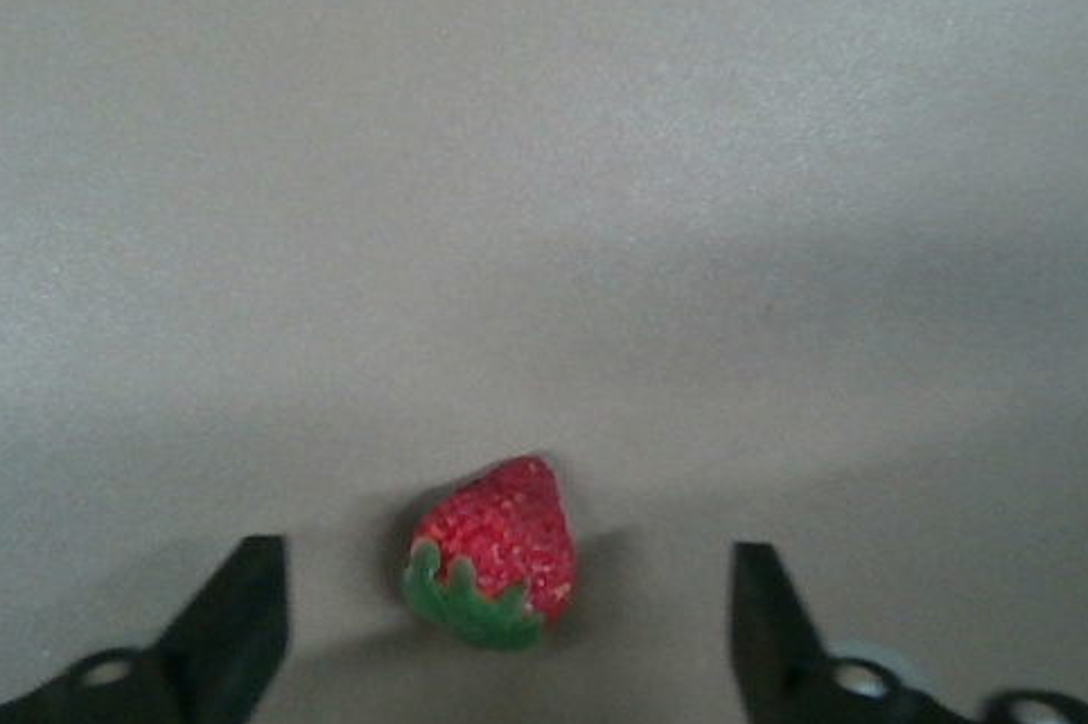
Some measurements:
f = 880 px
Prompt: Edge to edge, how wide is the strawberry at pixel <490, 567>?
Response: 3.3 cm

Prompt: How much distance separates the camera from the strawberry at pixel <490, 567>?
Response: 16.1 cm

